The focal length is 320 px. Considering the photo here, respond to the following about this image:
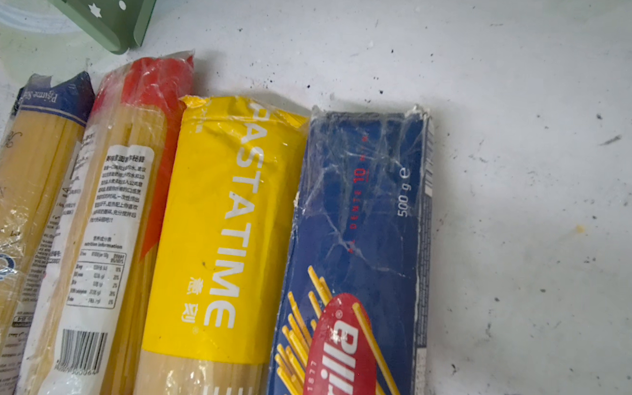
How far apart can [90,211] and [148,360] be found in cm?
9.5

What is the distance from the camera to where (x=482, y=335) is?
0.509 ft

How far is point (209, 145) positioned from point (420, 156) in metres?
0.125

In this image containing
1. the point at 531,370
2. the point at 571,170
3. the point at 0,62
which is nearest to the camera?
the point at 531,370

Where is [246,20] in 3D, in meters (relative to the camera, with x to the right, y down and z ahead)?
(-0.052, -0.126, 0.272)

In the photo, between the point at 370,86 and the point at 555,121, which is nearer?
the point at 555,121

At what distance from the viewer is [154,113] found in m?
0.229

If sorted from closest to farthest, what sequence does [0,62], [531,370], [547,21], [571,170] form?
[531,370], [571,170], [547,21], [0,62]

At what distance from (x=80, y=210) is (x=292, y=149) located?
0.454ft

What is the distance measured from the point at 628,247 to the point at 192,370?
22.6 cm

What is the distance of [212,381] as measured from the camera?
15.8 cm

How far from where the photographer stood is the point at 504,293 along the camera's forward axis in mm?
158

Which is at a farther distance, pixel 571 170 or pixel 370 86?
pixel 370 86

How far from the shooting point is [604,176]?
15.9cm

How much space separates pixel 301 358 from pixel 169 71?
195mm

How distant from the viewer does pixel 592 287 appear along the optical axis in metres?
0.146

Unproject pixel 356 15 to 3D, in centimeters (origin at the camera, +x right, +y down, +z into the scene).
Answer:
(3.1, -11.9, 24.1)

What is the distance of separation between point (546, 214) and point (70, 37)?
16.04 inches

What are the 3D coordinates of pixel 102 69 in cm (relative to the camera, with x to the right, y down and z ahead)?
(-17.7, -9.9, 30.7)

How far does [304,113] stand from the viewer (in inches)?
9.07

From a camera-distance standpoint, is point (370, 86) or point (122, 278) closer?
point (122, 278)

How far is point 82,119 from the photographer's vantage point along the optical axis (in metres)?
0.260

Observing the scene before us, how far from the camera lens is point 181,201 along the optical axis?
20.2cm
